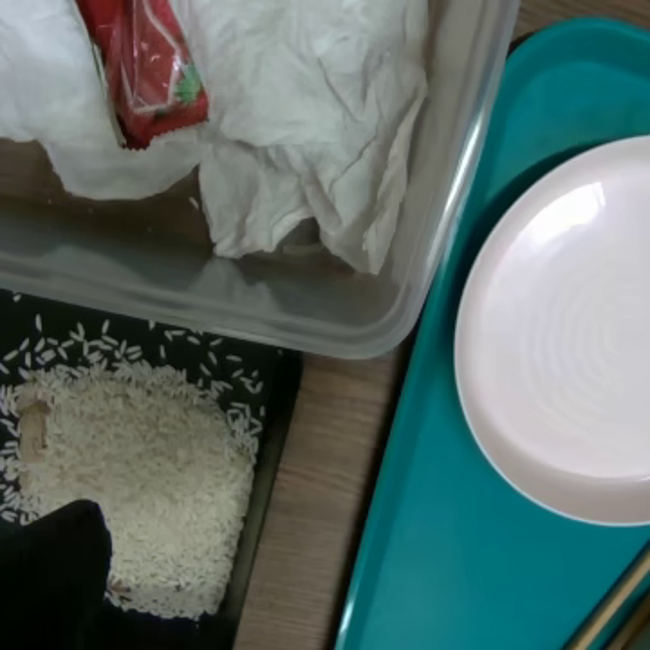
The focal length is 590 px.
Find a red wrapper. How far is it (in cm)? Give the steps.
Location: (147, 65)
Edge pixels: (103, 76), (189, 48)
Span in pixels = √((189 − 103)² + (76 − 48)²) = 90 px
True span ≈ 3.3 cm
Depth = focal length × true span / span in pixels = 590 × 3.3 / 90 = 21.6 cm
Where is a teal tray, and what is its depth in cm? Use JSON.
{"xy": [484, 575], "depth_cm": 31.3}
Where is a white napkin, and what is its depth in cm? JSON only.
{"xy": [307, 62], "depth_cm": 22.6}
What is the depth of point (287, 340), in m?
0.18
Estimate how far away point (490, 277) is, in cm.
27.4
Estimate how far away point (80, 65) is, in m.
0.23
